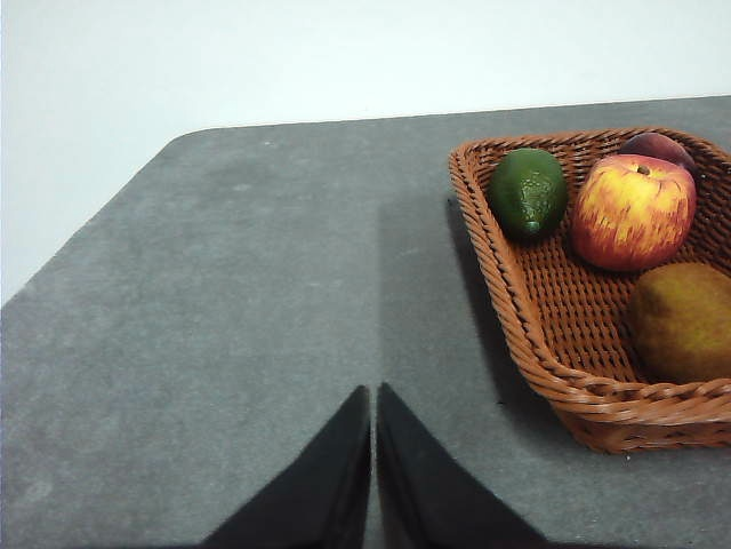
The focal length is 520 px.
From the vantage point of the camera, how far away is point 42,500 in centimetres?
23.9

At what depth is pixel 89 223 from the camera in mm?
479

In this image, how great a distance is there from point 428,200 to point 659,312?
0.260 metres

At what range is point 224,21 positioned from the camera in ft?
2.072

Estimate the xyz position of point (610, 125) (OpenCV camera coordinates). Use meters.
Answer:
(0.283, -0.179, 0.624)

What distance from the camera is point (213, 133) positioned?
2.302ft

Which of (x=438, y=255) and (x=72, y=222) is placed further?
(x=72, y=222)

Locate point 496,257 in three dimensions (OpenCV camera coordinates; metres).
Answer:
(0.065, -0.009, 0.278)

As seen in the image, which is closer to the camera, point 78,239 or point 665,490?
point 665,490

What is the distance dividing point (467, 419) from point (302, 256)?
198 mm

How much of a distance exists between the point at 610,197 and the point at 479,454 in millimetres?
172

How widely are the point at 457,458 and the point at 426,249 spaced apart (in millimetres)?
192

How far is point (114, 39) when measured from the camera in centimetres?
64.1

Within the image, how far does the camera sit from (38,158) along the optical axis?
71.9cm

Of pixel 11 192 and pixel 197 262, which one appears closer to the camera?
pixel 197 262

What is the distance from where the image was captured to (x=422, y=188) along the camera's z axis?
0.503 metres

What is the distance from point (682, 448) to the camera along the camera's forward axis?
24.2cm

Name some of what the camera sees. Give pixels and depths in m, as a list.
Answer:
- brownish kiwifruit (684, 321): 0.239 m
- brown wicker basket (537, 332): 0.223 m
- green avocado (528, 190): 0.356 m
